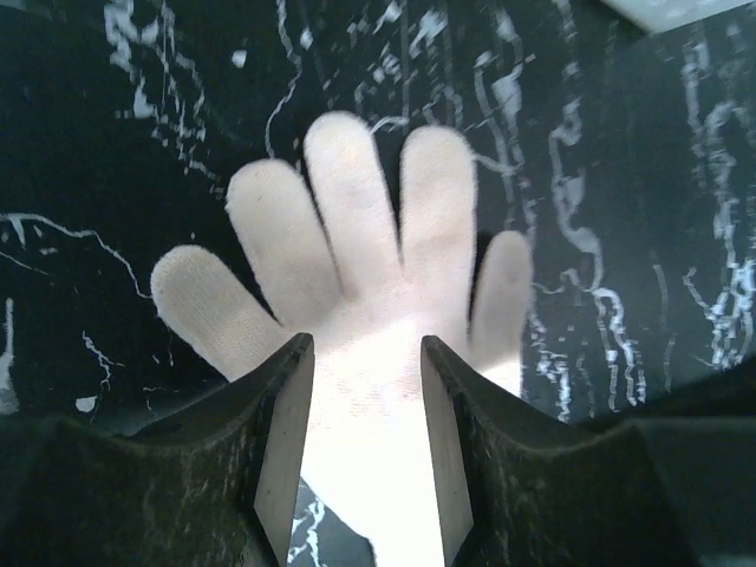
the glove left/right from fingers (metres; use signs: + is right):
-0.009
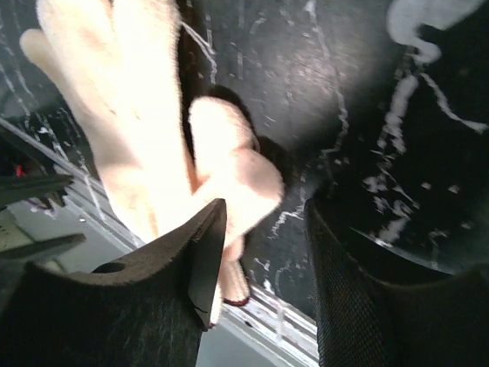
the cream glove at (106, 51) left/right from fingers (metres; positive means right):
-0.073
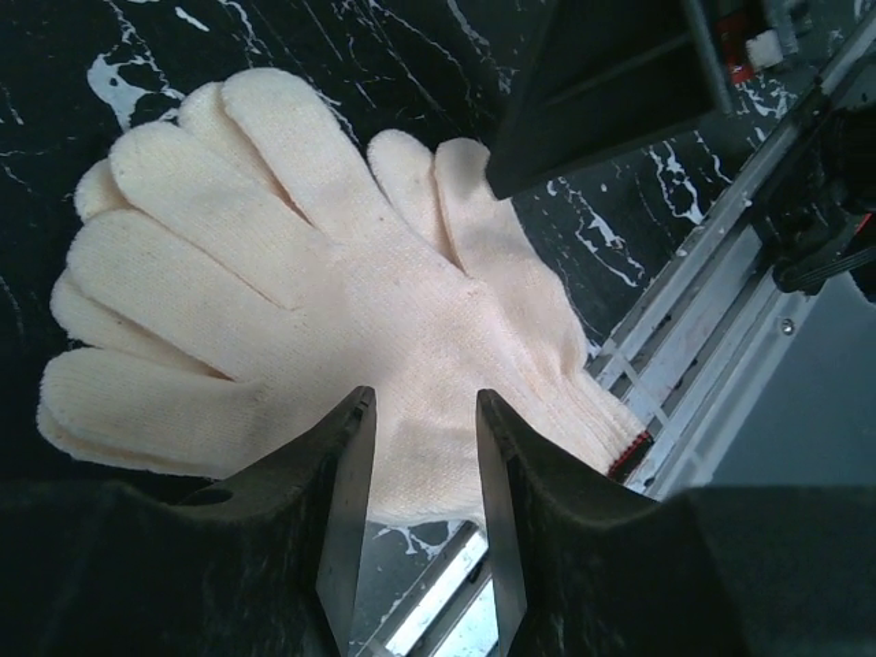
the cream glove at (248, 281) left/right from fingers (metres; positive means right):
-0.056
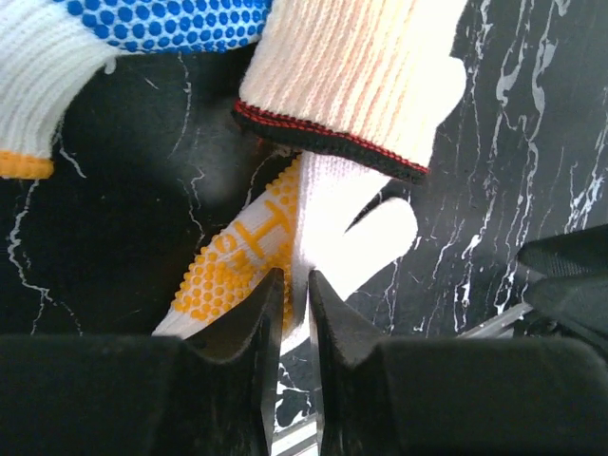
the glove at (55, 42) left/right from fingers (metres; positive means right):
-0.059
